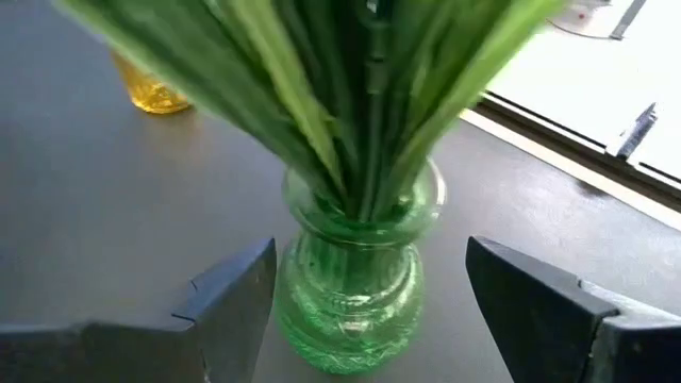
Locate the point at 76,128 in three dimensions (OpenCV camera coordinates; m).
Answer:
(-0.242, -0.057, 0.307)

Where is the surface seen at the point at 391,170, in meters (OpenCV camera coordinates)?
(0.011, -0.005, 0.088)

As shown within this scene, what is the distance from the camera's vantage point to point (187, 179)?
0.282 metres

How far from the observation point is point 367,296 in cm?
13.5

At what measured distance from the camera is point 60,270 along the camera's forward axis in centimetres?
22.7

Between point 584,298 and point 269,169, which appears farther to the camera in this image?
point 269,169

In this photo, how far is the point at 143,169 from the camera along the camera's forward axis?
284mm

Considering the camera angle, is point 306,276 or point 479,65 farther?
point 306,276

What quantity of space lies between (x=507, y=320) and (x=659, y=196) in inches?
12.30

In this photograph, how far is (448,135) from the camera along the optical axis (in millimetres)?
341

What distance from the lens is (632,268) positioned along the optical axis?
260 millimetres

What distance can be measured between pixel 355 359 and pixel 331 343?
0.015 m

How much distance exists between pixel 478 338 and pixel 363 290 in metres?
0.129

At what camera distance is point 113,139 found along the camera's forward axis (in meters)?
0.301

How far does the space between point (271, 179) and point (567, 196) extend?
0.255 metres

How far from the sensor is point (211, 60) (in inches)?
2.50

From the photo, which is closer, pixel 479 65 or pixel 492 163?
pixel 479 65
